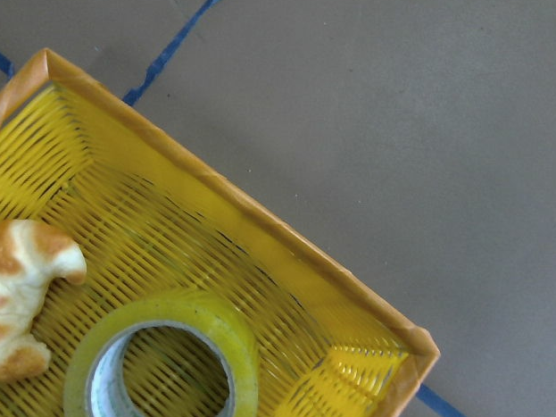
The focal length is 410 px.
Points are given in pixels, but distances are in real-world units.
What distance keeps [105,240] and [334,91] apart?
0.645 ft

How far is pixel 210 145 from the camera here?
0.305m

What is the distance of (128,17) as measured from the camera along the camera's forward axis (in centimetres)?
31.7

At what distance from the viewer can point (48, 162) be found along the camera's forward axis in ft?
0.901

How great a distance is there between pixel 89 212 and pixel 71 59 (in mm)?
121

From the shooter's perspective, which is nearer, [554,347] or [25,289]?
[25,289]

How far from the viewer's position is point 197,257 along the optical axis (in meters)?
0.285

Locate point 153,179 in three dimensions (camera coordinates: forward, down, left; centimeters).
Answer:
(28.1, -2.0, 8.5)

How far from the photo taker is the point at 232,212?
241 mm

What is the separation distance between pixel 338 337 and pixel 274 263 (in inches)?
2.54

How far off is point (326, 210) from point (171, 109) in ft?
0.450

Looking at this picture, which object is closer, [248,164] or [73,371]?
[73,371]

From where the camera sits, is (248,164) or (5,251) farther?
(248,164)

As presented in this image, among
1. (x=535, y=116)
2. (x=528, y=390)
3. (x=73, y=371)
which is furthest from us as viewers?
(x=535, y=116)

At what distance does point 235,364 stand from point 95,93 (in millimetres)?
174

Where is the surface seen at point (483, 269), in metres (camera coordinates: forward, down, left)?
(0.293, 0.043, -0.146)

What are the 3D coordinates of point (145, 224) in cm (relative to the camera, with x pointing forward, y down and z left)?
(28.8, 1.1, 9.2)

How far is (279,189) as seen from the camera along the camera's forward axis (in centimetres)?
30.0

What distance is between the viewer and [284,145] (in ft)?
0.999

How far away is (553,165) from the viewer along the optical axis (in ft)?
0.984

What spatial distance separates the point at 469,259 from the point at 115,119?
25.3 centimetres

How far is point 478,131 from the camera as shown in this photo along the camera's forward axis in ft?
0.996

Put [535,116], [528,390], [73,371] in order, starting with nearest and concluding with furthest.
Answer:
1. [73,371]
2. [528,390]
3. [535,116]
